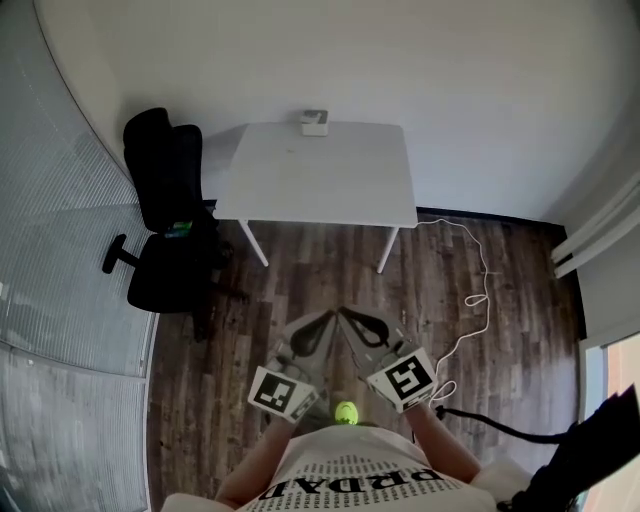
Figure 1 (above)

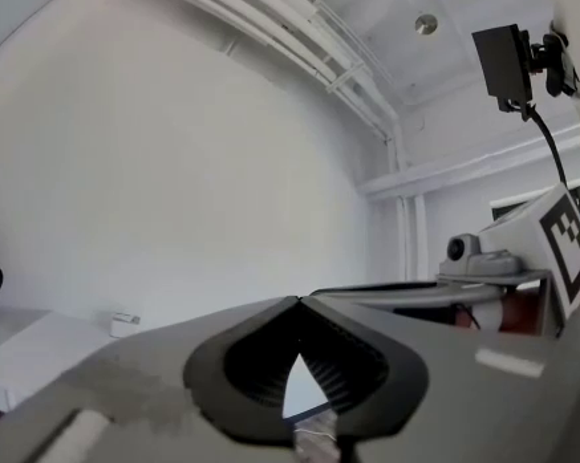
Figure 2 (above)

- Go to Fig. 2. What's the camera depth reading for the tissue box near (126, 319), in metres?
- 0.779 metres
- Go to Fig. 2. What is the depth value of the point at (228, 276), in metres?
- 1.101 metres
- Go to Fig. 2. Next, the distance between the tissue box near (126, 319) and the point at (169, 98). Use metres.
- 1.200 metres
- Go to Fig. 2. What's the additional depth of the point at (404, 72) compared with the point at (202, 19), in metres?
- 0.555 metres
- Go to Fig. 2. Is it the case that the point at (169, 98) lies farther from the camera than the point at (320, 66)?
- no
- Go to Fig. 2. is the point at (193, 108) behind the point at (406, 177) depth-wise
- no
